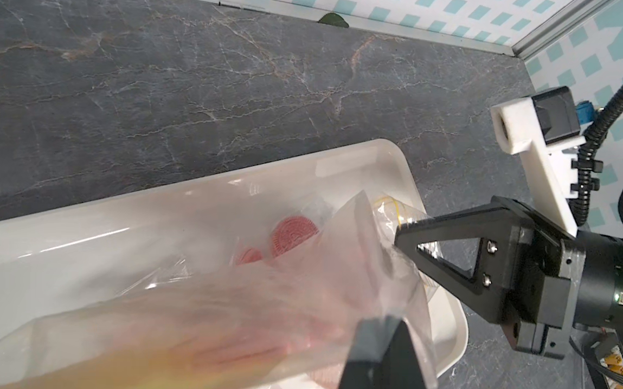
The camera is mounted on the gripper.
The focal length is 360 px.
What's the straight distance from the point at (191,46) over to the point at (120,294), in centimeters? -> 21.1 cm
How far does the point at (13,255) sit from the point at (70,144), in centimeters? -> 7.9 cm
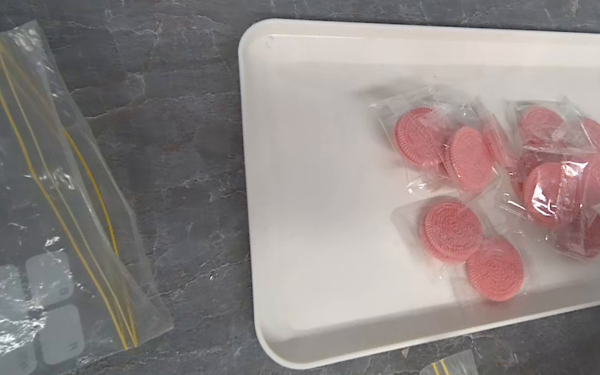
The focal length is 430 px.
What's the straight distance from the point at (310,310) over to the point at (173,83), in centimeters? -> 17.5 cm
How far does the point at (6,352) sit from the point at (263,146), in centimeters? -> 17.3 cm
